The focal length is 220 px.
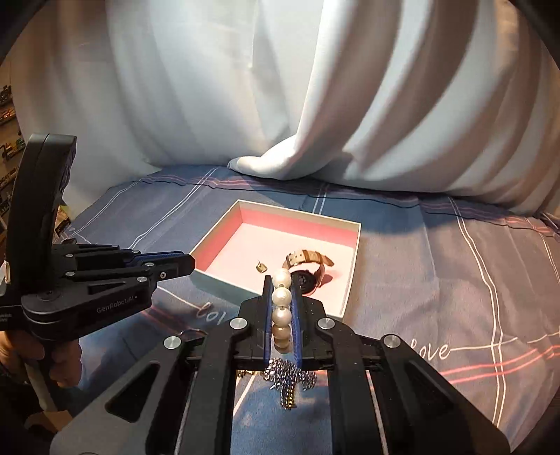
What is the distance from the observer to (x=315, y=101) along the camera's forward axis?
0.23 m

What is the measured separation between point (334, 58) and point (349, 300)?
29.1 centimetres

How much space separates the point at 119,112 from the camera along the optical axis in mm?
434

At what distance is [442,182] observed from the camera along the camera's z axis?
333mm

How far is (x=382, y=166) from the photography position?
322 mm

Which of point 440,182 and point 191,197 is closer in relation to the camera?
point 440,182

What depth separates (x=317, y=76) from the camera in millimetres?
206

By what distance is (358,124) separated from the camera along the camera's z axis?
280 millimetres

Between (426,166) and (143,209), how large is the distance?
620 mm

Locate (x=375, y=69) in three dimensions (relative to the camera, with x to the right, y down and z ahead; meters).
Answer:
(0.125, -0.204, 0.205)

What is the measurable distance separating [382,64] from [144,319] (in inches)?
18.16

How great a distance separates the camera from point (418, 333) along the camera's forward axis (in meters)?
0.19

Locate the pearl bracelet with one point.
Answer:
[281,297]

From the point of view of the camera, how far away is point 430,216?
1.149 feet

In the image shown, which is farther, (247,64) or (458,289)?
(247,64)

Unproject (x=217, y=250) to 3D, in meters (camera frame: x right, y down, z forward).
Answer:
(-0.095, 0.038, 0.322)

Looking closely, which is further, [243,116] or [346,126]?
[243,116]

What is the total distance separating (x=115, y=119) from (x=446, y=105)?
0.79 metres
